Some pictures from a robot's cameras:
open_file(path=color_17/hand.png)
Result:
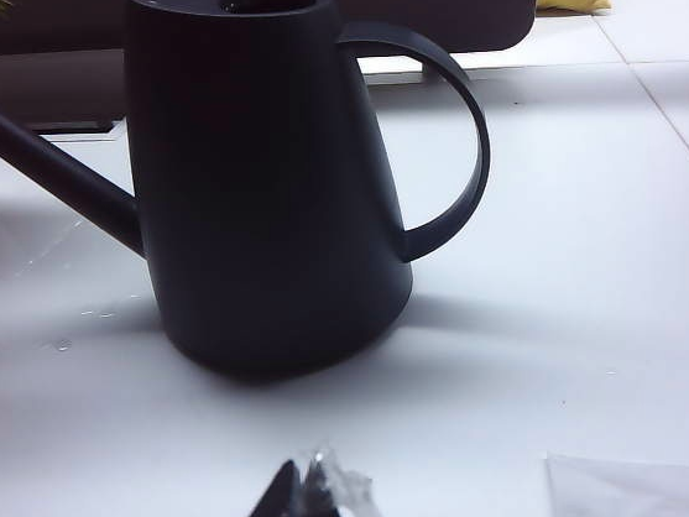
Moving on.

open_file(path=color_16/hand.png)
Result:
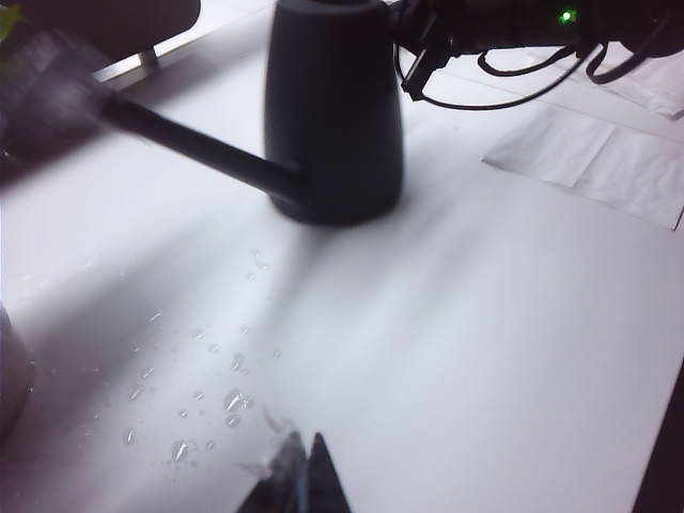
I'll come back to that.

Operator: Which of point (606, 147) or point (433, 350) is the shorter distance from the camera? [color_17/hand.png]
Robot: The nearer one is point (433, 350).
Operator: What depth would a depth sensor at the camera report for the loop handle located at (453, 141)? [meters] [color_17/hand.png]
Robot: I'd say 0.484 m.
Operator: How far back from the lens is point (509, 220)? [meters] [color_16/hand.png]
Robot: 0.446 m from the camera.
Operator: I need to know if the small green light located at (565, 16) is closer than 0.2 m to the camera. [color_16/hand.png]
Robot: no
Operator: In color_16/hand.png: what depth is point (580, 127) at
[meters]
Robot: Looks like 0.543 m.
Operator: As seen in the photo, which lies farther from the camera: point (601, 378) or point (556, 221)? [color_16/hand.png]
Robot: I think point (556, 221).
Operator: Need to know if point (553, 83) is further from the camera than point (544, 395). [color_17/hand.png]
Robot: yes
